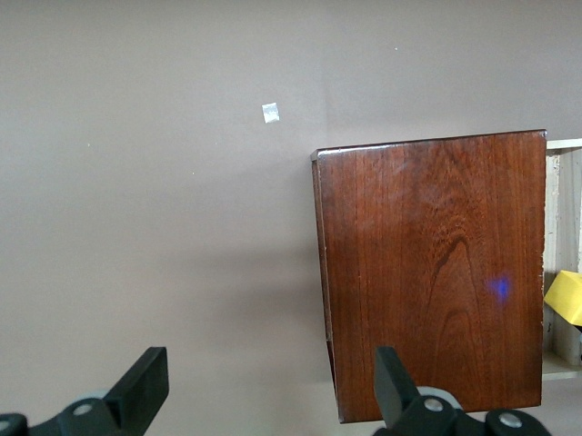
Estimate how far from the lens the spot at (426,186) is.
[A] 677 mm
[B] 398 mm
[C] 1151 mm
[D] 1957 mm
[B]

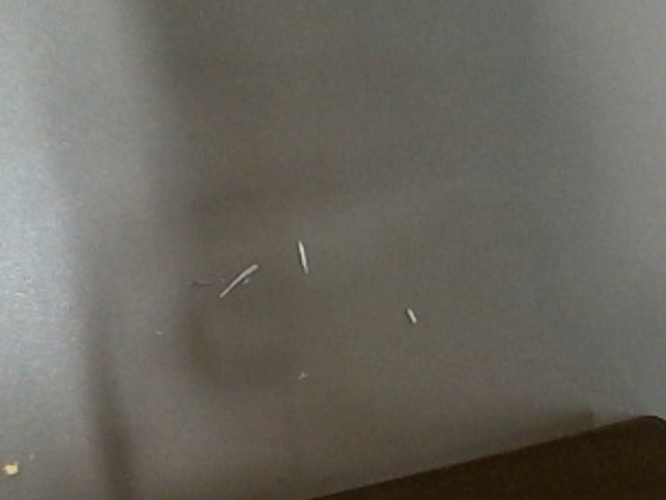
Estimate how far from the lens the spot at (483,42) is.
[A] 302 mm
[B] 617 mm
[A]

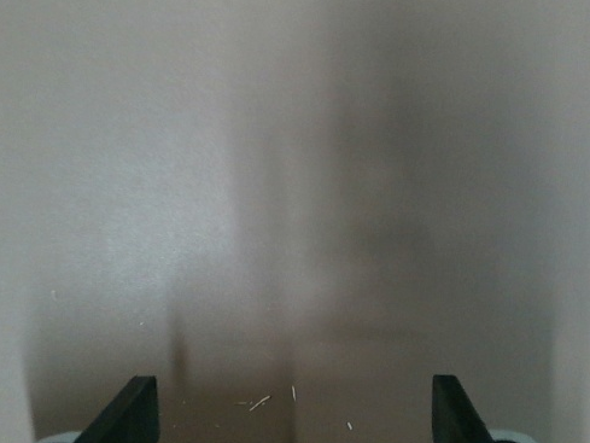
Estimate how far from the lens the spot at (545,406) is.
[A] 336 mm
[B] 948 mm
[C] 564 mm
[A]

